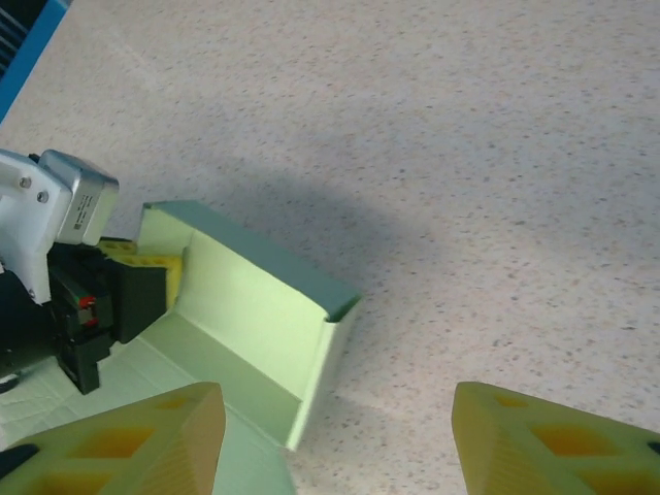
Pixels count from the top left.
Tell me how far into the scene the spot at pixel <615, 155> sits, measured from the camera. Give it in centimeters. It's 31.3 cm away.
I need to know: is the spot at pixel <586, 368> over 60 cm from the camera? No
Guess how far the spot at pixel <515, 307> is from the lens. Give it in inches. The camera is 11.8 in from the spot at pixel <515, 307>.
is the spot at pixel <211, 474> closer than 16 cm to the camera Yes
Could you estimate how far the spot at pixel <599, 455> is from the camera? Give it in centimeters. Approximately 6.1 cm.
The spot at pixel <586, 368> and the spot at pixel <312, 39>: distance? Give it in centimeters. That's roughly 41.2 cm.
